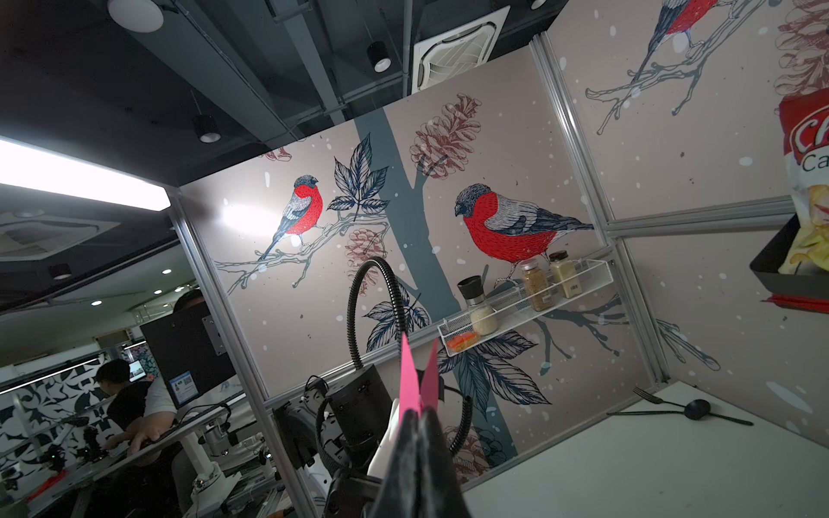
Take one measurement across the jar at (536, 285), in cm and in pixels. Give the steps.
Actual span ≈ 12.1 cm
Edges: (527, 259), (545, 309)
Apparent span = √((545 - 527)² + (309 - 259)²) = 53 px
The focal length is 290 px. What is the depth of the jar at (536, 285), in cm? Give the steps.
Depth = focal length · actual span / apparent span = 290 · 12.1 / 53 = 66.2 cm
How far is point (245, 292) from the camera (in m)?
0.748
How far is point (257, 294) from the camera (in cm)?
75.2
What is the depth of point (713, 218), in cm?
52.6
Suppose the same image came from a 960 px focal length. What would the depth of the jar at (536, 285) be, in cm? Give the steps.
Depth = focal length · actual span / apparent span = 960 · 12.1 / 53 = 219.2 cm
